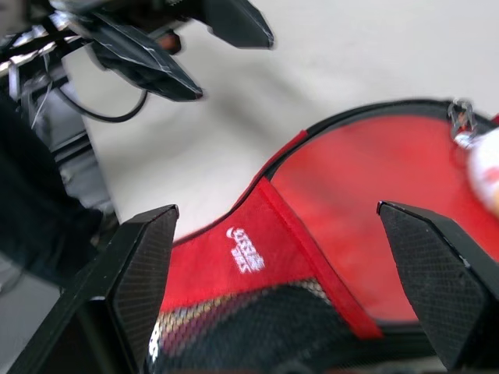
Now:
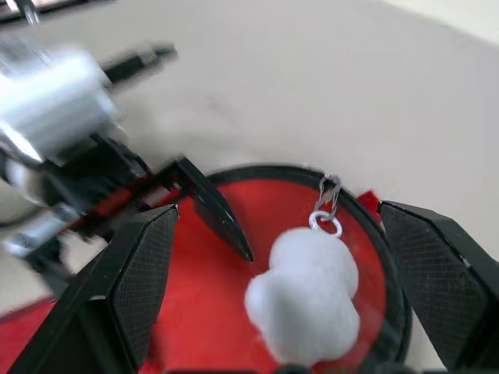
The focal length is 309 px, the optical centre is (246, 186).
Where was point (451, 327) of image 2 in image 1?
on the gripper
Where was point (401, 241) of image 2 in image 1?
on the gripper
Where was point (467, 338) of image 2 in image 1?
on the gripper
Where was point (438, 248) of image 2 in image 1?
on the gripper
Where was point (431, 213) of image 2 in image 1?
on the gripper
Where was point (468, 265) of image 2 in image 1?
on the gripper
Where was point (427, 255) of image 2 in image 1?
on the gripper
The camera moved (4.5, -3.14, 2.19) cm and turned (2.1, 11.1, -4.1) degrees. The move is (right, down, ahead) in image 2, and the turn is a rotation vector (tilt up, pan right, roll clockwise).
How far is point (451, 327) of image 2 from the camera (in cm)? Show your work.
Match in image 1: it moves with the camera, so can't triangulate
Depth ≈ 6.7 cm
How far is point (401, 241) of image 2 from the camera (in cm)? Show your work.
Match in image 1: it moves with the camera, so can't triangulate
Depth ≈ 8.9 cm
